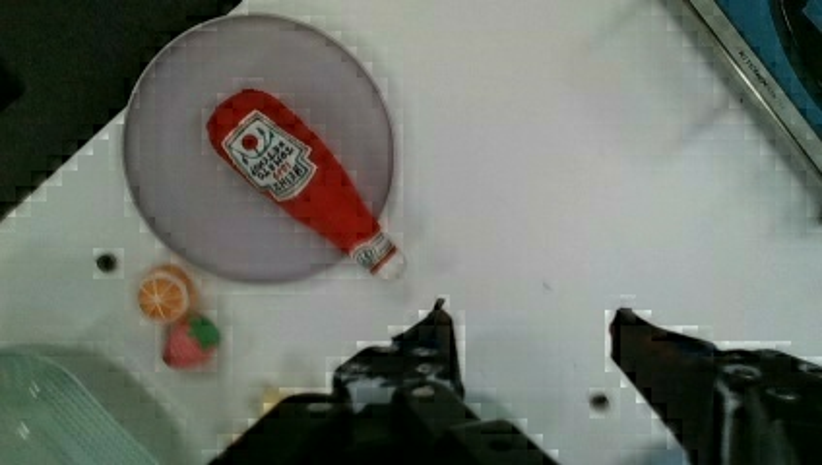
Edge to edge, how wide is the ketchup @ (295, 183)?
~6.1 cm
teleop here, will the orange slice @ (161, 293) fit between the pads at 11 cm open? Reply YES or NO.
YES
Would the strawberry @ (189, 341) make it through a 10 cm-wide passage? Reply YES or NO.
YES
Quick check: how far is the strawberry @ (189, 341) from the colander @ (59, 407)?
~12.0 cm
